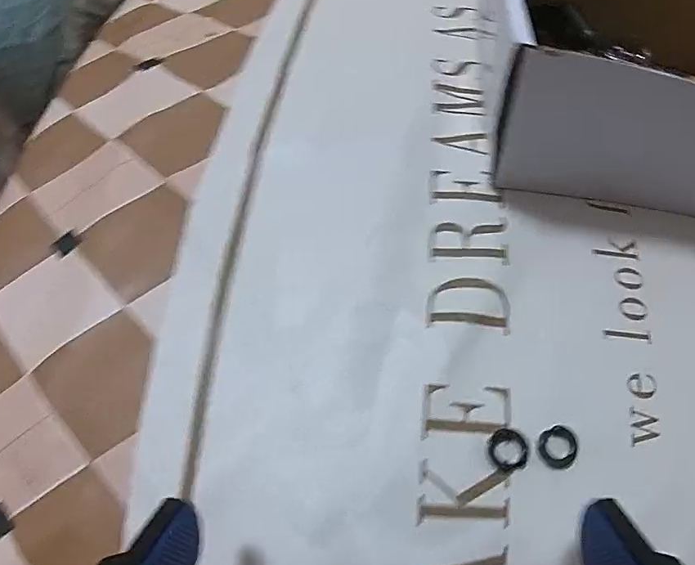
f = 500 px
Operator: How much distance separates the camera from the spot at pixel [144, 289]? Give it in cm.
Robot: The spot at pixel [144, 289] sits 18.1 centimeters from the camera.
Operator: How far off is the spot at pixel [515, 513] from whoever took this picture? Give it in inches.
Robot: The spot at pixel [515, 513] has a depth from the camera of 5.2 inches.
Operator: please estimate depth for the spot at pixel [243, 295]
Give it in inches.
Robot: Along the camera's viewing axis, the spot at pixel [243, 295] is 6.9 inches out.
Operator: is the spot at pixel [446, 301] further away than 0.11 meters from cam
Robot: yes
